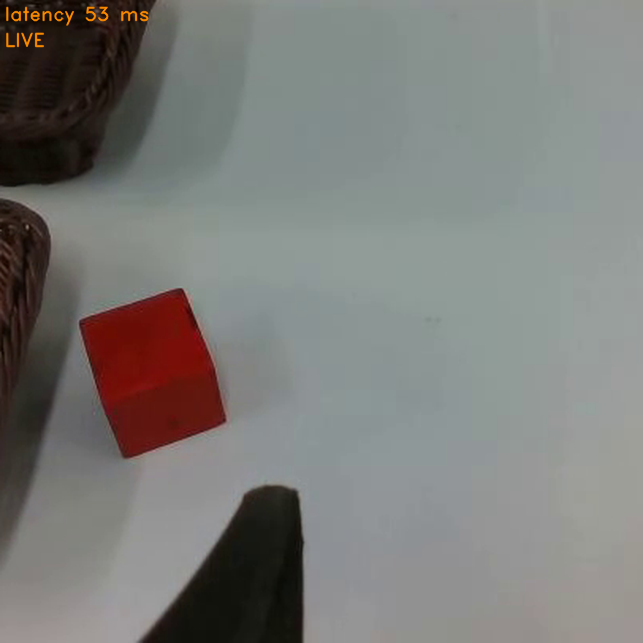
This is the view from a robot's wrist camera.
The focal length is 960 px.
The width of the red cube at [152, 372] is 5 cm.
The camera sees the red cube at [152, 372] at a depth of 41 cm.
